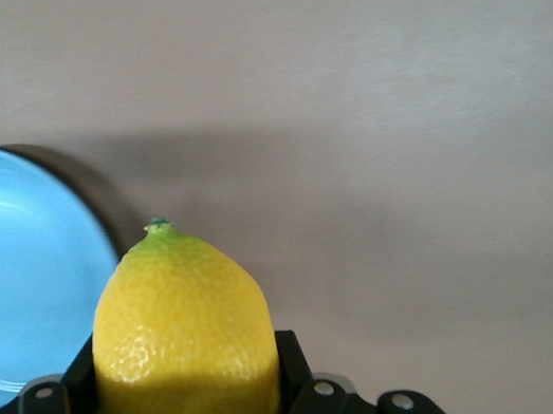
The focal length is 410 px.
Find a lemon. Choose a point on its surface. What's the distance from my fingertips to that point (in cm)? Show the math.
Where the fingertips would meet: at (194, 344), depth ≈ 16.4 cm
Lemon: at (184, 350), depth ≈ 11.3 cm
Ahead = object depth - fingertip depth = 11.3 - 16.4 = -5.1 cm
Right of the fingertips ≈ 0.1 cm
Down from the fingertips ≈ -1.7 cm
Distance = √(ahead² + right² + down²) = √((-5.1)² + 0.1² + (-1.7)²) = 5.4 cm
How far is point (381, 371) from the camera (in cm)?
25.2
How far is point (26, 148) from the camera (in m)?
0.263
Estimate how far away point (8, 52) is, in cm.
25.3
